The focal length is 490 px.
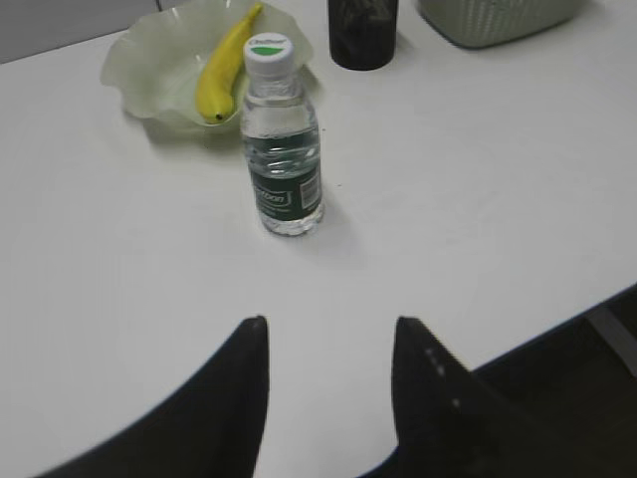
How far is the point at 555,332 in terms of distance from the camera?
0.36 meters

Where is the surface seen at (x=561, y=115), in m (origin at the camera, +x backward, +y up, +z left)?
(-0.504, 0.107, -0.248)

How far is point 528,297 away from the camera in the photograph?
0.38 m

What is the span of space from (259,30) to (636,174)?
16.07 inches

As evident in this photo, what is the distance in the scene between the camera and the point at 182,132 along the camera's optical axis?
0.51m

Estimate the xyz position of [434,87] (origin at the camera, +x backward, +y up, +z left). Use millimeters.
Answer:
(-538, 145, -127)

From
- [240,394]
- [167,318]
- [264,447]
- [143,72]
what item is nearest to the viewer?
[240,394]

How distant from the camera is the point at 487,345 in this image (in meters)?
0.36

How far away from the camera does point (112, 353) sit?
364 millimetres

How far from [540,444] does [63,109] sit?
1.907 ft

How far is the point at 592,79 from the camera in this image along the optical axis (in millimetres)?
536

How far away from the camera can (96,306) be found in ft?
1.27

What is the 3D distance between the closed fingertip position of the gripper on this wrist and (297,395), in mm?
237

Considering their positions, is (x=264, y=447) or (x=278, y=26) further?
(x=278, y=26)

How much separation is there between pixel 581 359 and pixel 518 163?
79.6 cm

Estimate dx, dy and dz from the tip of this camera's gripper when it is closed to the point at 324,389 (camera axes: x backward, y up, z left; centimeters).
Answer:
(-22.2, -8.3, -0.1)

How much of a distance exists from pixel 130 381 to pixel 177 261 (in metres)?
0.10

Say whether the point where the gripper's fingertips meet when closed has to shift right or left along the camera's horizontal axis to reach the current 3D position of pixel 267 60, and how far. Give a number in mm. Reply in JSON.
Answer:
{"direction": "left", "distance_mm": 34}

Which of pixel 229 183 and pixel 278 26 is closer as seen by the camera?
pixel 229 183

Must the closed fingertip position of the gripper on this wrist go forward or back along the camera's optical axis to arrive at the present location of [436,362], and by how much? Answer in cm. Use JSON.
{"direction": "back", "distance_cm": 2.6}

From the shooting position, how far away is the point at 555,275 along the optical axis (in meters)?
0.39

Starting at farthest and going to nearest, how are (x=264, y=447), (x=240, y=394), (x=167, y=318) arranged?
(x=167, y=318) > (x=264, y=447) > (x=240, y=394)

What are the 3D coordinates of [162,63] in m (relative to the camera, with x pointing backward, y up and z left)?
(-0.557, 0.177, 0.177)

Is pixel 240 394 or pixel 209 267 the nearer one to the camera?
pixel 240 394

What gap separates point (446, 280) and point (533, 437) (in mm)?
329

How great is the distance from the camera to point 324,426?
32.7cm

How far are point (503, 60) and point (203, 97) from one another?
0.34 m
